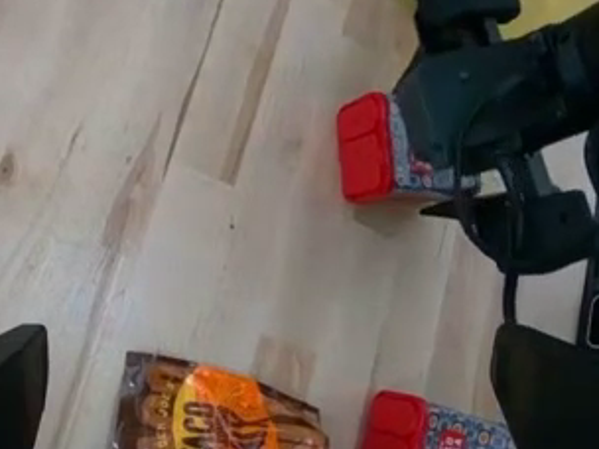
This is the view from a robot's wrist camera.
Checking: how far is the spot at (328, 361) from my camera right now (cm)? 41.1cm.
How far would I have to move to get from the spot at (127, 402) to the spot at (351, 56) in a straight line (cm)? 27.6cm.
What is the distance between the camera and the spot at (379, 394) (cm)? 41.8cm.
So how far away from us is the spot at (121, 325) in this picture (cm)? 34.3cm.
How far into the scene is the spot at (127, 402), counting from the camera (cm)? 33.6cm.
